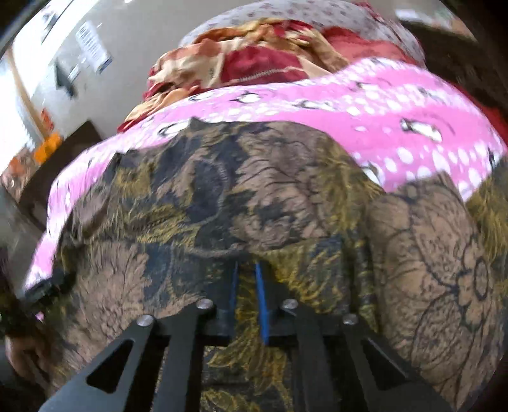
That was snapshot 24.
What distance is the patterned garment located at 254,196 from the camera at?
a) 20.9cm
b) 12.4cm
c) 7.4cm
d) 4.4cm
b
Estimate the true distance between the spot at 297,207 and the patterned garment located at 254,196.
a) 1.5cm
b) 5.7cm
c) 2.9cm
c
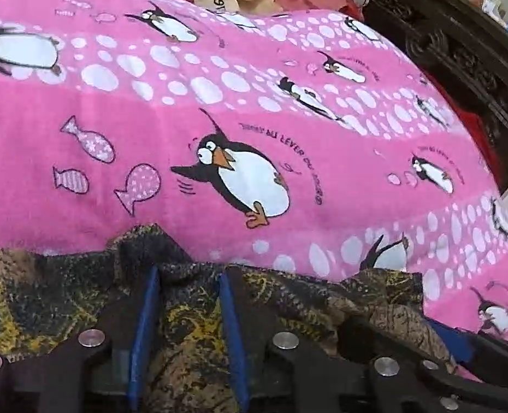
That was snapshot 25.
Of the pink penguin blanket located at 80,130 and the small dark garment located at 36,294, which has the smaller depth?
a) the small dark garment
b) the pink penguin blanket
a
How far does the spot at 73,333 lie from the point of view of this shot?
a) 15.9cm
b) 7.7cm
b
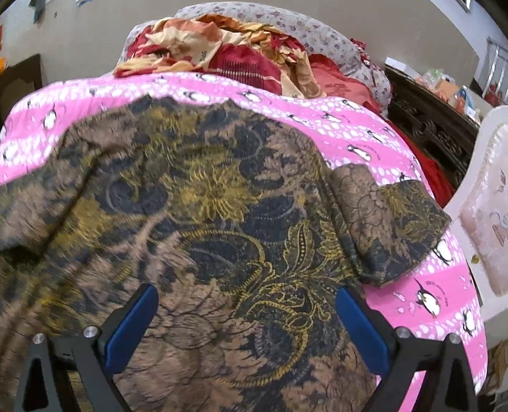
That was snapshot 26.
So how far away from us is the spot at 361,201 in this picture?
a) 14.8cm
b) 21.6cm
b
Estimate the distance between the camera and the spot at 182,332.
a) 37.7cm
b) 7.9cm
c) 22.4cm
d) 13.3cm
d
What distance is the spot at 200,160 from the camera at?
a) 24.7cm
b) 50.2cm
a
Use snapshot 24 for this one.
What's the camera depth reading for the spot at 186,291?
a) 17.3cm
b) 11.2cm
b
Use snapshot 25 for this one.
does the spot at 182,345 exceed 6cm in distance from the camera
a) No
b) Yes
b
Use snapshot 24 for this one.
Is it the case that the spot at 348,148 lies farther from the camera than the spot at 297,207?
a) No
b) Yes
b
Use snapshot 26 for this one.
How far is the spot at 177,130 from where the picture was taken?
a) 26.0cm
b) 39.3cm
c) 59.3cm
a
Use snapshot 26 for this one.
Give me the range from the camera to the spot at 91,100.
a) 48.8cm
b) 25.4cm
b
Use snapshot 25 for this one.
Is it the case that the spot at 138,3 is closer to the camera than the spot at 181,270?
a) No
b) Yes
a
